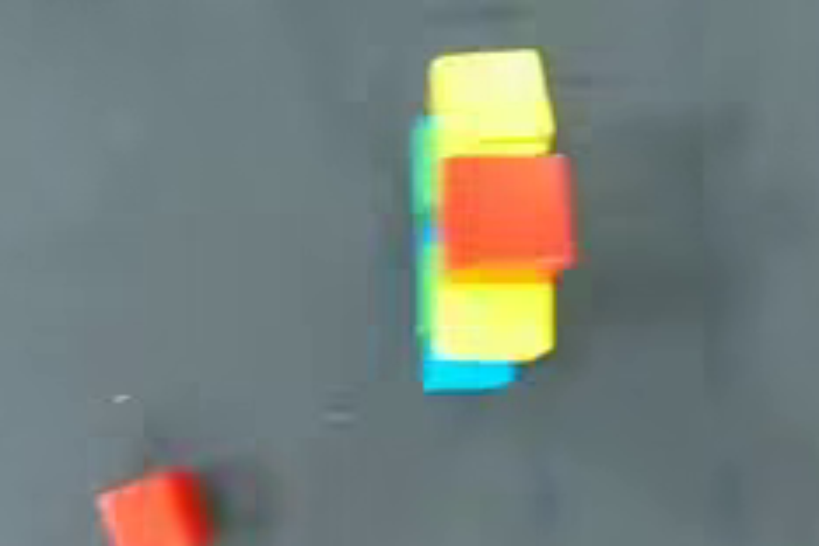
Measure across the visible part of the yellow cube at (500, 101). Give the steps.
Physical size ≈ 3.6 cm
Edges: (428, 104), (547, 100)
Size in pixels = sqrt((547 - 428)^2 + (104 - 100)^2) = 119 px
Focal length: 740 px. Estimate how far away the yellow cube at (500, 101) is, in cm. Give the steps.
Depth = focal length * physical size / size in pixels = 740 * 3.6 / 119 = 22.4 cm
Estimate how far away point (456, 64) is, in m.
0.215
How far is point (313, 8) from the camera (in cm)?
31.1
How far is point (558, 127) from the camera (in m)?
0.307
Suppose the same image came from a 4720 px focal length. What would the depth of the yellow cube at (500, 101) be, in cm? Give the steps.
Depth = focal length * physical size / size in pixels = 4720 * 3.6 / 119 = 142.8 cm
